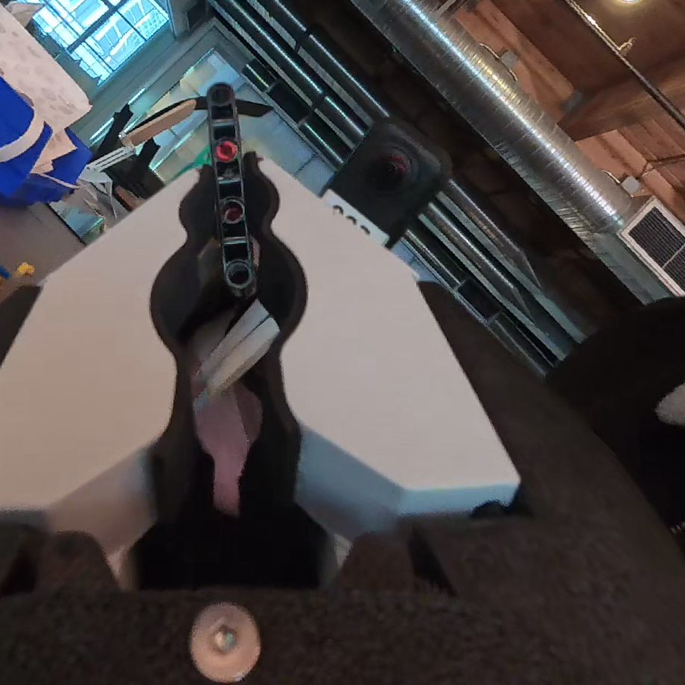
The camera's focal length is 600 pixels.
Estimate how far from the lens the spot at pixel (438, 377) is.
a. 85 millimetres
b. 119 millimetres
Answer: a. 85 millimetres
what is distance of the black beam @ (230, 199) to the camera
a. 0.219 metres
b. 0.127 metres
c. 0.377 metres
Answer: b. 0.127 metres
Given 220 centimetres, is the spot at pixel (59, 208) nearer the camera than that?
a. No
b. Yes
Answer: b. Yes
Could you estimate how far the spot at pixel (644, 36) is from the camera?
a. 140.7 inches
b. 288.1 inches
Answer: a. 140.7 inches
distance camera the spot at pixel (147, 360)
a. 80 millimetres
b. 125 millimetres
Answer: a. 80 millimetres
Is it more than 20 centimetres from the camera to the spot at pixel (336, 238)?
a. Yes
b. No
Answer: b. No
